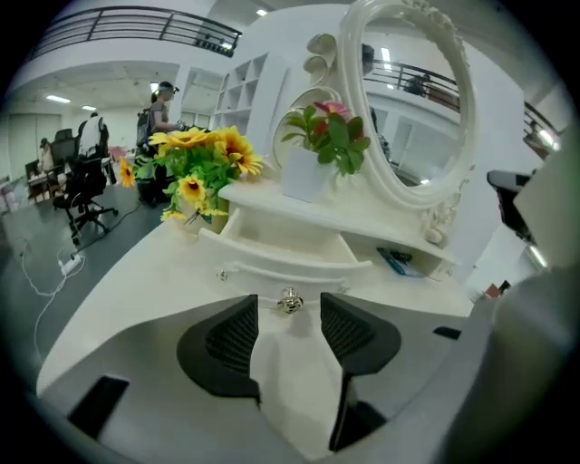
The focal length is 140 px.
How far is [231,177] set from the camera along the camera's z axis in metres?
0.175

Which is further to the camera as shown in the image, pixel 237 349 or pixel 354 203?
pixel 354 203

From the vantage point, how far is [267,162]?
0.790ft

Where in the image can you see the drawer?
(273, 235)

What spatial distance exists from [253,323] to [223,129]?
0.237 m

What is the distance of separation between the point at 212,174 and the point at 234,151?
7.1 centimetres

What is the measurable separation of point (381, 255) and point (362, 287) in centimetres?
17.4

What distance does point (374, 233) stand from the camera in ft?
0.629

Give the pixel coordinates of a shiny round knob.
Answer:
(290, 302)

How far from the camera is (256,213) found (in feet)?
0.533

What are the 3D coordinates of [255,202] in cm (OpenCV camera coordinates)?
(-4.0, -3.2, 15.3)

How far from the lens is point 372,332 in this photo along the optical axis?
0.152 ft

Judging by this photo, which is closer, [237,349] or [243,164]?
[237,349]

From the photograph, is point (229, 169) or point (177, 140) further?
point (229, 169)

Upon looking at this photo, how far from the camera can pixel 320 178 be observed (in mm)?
172

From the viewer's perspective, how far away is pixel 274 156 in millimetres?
233

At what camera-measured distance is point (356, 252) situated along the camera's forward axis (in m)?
0.303

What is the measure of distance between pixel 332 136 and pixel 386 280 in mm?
288

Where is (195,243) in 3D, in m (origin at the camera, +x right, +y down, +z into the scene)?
(-0.144, 0.020, 0.184)
